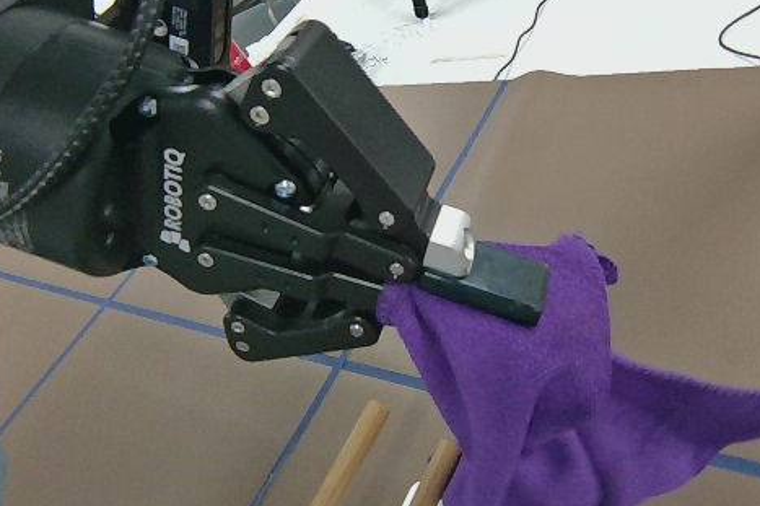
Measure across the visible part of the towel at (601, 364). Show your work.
True size ≈ 8.6 cm
Edge pixels: (560, 237), (646, 502)
Apparent size = sqrt((646 - 560)^2 + (502 - 237)^2) = 279 px
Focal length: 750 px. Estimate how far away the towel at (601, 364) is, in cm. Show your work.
Distance = focal length * true size / apparent size = 750 * 8.6 / 279 = 23.1 cm
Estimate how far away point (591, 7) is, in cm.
114.3
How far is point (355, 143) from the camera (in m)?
0.208
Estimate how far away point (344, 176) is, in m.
0.214
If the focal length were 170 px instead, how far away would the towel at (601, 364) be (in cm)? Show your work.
Distance = focal length * true size / apparent size = 170 * 8.6 / 279 = 5.2 cm
